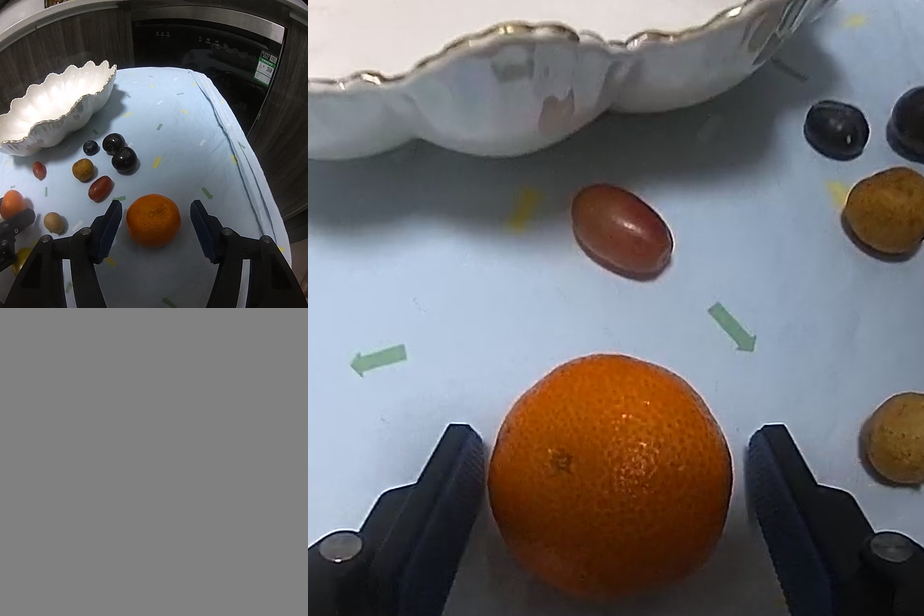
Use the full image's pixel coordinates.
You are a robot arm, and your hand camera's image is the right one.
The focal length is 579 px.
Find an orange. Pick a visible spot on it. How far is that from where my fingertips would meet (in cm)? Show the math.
Where the fingertips would meet: pixel (612, 439), depth ≈ 13.1 cm
Orange: pixel (610, 474), depth ≈ 9.2 cm
Forward = object depth - fingertip depth = 9.2 - 13.1 = -3.9 cm
Right of the fingertips ≈ 0.0 cm
Down from the fingertips ≈ -0.4 cm
Distance = √(forward² + right² + down²) = √((-3.9)² + 0.0² + (-0.4)²) = 3.9 cm
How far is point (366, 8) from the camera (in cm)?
20.5
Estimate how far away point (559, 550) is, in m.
0.092
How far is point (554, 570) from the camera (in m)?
0.094
